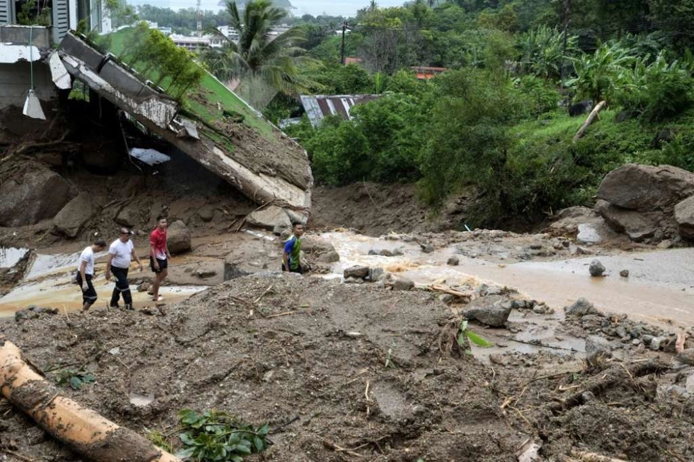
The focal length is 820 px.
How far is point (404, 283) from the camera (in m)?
10.914
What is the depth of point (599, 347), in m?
8.930
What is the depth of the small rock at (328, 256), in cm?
1435.2
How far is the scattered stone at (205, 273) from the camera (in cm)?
1375.0
